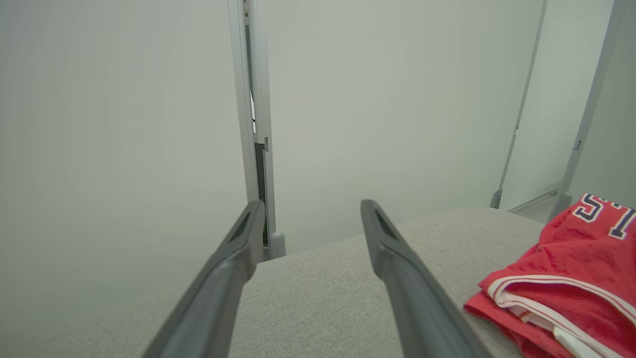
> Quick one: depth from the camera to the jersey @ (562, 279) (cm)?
21
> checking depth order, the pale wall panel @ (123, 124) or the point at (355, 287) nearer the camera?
point at (355, 287)
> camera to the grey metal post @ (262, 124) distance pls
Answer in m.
0.57
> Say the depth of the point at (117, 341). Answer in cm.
23
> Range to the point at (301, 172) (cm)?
65
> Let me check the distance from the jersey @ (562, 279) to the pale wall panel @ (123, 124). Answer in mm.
681
